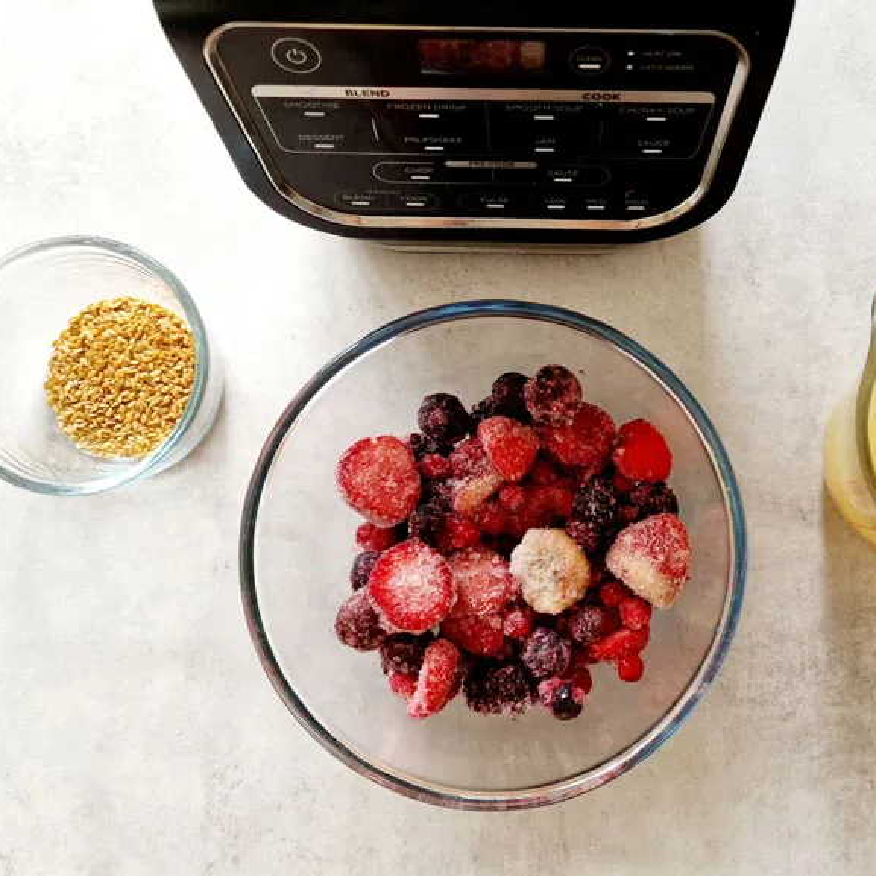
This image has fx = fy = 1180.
Q: Depth comparison between the blender control panel at (482, 122) and the spot at (160, 128): which is farther?
A: My answer is the spot at (160, 128).
Q: Estimate the distance from the camera to the large glass bowl at (324, 553). Use mm.
A: About 460 mm from the camera.
Q: How far away from the viewer does the pile of seeds at (120, 377) sit, in mm?
A: I'd estimate 473 mm.
Q: Depth to the spot at (70, 196), please. Use mm.
A: Looks like 478 mm.
Q: So how far away from us is the spot at (524, 688) in this picture, in mm?
A: The depth is 411 mm.
Q: Depth reading at the spot at (416, 178), in mm?
A: The depth is 387 mm.
Q: How far would I have to move to get from the blender control panel at (482, 122) to the large glass bowl at (324, 553) in a straight line, in mm?
A: Best guess: 187 mm.
